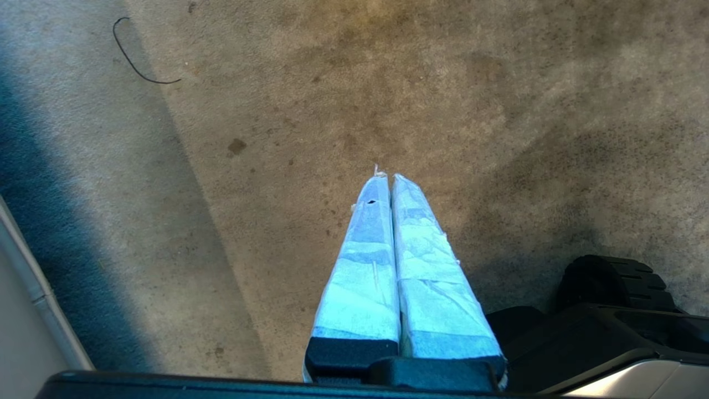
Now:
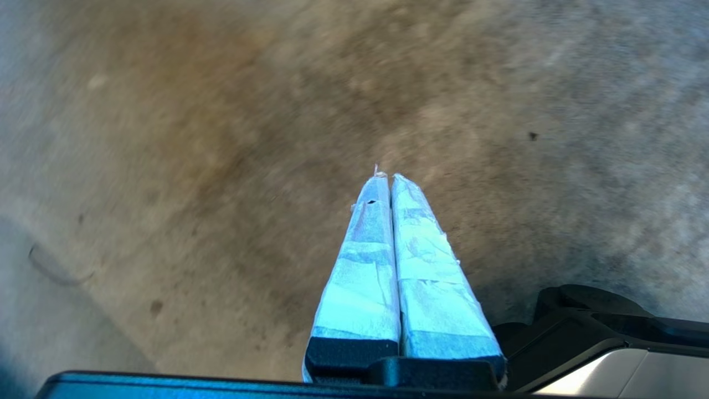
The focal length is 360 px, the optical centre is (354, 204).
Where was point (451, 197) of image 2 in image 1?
[600, 156]
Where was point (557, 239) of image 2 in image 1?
[675, 241]
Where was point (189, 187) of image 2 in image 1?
[334, 23]
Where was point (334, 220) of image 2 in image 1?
[472, 129]
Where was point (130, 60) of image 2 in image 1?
out of view
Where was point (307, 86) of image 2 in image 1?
out of view
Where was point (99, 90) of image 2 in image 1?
out of view
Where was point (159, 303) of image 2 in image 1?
[242, 144]
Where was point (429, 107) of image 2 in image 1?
[633, 48]
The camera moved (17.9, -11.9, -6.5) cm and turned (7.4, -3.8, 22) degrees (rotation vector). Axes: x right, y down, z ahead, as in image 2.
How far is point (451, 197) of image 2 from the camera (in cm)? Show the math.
Same point in image 1: (600, 156)
Lens distortion: small
Without the rotation = (600, 156) rotated by (-7.4, 3.8, -22) degrees = (601, 106)
Shift in x = 601 - 451 = 150 px
Pixels from centre = 601 - 354 = 247 px
Depth = (focal length * move right - pixels from centre * move ahead) / shift = (360 * 17.9 - 247 * (-6.5)) / 150 = (6444 - (-1605.5)) / 150 = 8049.5 / 150 = 53.7 cm
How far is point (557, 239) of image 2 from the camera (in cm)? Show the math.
Same point in image 1: (675, 241)
Lens distortion: small
Without the rotation = (675, 241) rotated by (-7.4, 3.8, -22) degrees = (719, 155)
Shift in x = 719 - 557 = 162 px
Pixels from centre = 719 - 354 = 365 px
Depth = (focal length * move right - pixels from centre * move ahead) / shift = (360 * 17.9 - 365 * (-6.5)) / 162 = (6444 - (-2372.5)) / 162 = 8816.5 / 162 = 54.4 cm
